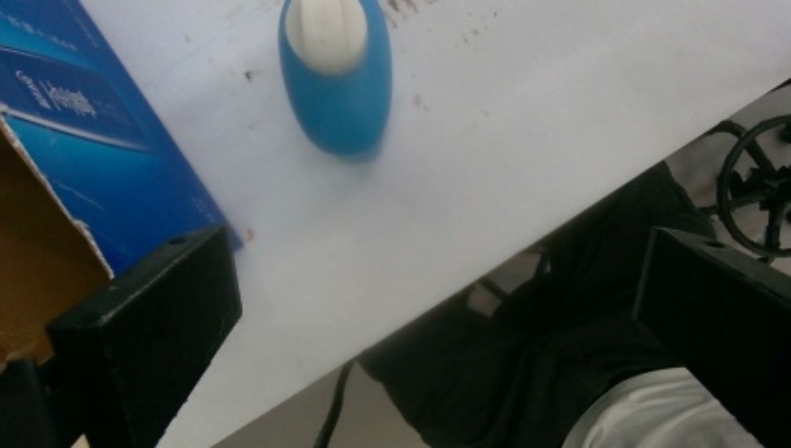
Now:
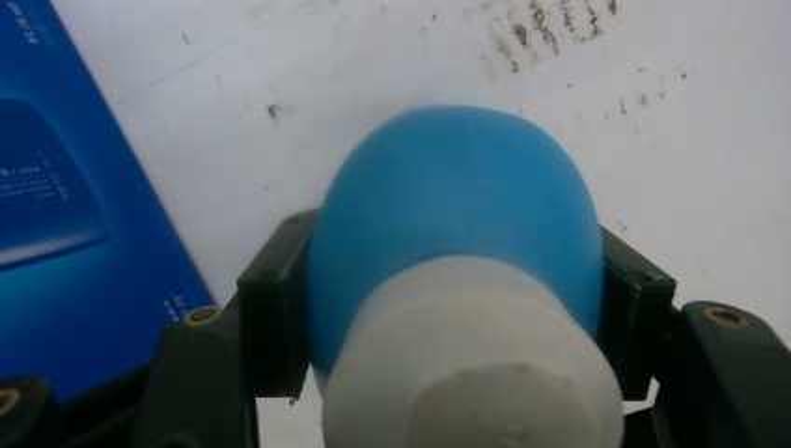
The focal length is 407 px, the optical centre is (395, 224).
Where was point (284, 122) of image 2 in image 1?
[257, 81]
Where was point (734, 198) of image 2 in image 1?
[547, 83]
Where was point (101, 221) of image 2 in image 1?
[148, 144]
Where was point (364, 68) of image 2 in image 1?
hidden
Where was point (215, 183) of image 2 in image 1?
[215, 130]
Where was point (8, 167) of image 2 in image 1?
[99, 101]
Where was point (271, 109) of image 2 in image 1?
[247, 74]
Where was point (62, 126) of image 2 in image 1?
[118, 90]
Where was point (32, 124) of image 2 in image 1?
[105, 85]
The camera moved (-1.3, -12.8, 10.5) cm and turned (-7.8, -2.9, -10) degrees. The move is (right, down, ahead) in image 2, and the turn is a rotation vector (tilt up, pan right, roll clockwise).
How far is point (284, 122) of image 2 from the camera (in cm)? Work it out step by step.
Match in image 1: (257, 81)
Lens distortion: small
With the camera's turn undone = (257, 81) rotated by (7.8, 2.9, 10) degrees = (305, -4)
Shift in y = -4 - 122 = -126 px
Pixels from centre = -4 - 224 = -228 px
Depth = (focal length * move down - pixels from centre * move ahead) / shift = (407 * (-12.8) - (-228) * 10.5) / (-126) = (-5209.6 - (-2394)) / (-126) = -2815.6 / (-126) = 22.3 cm
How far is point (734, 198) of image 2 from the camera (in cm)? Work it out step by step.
Match in image 1: (547, 83)
Lens distortion: small
With the camera's turn undone = (547, 83) rotated by (7.8, 2.9, 10) degrees = (609, 47)
Shift in y = 47 - 198 = -151 px
Pixels from centre = 47 - 224 = -177 px
Depth = (focal length * move down - pixels from centre * move ahead) / shift = (407 * (-12.8) - (-177) * 10.5) / (-151) = (-5209.6 - (-1858.5)) / (-151) = -3351.1 / (-151) = 22.2 cm
